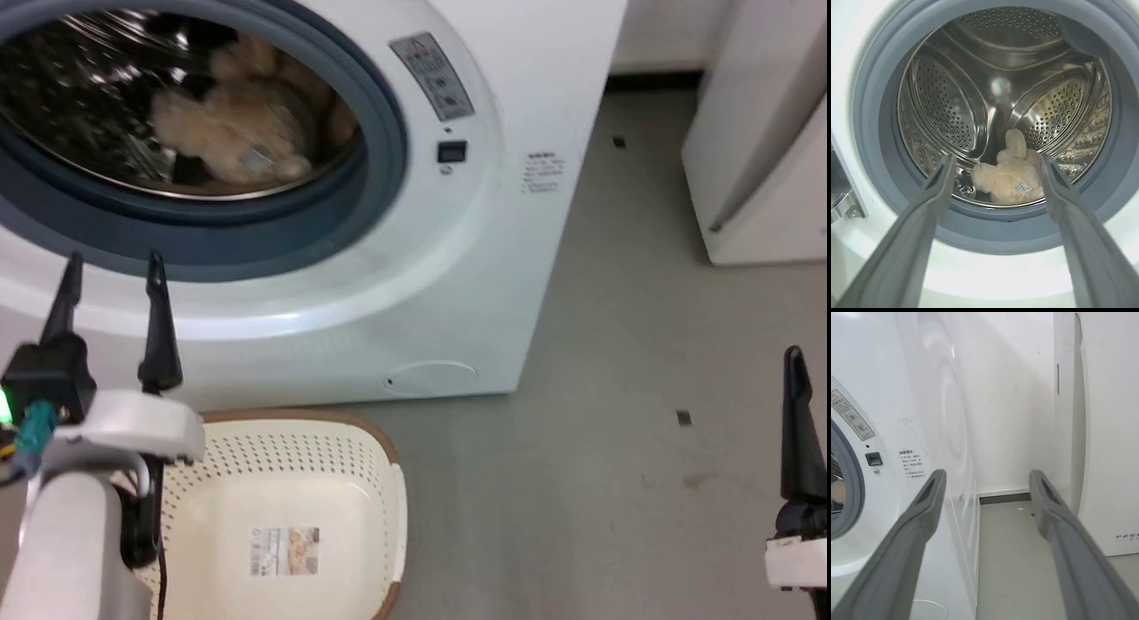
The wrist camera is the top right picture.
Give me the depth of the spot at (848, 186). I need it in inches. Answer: 10.4 in or so.
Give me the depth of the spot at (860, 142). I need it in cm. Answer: 23.8 cm, roughly.
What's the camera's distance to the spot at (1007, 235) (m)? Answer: Roughly 0.316 m.
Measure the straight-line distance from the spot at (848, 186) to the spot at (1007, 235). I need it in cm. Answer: approx 22.3 cm
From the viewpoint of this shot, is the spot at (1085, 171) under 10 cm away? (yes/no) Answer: no
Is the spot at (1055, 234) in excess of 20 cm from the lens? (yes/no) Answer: yes
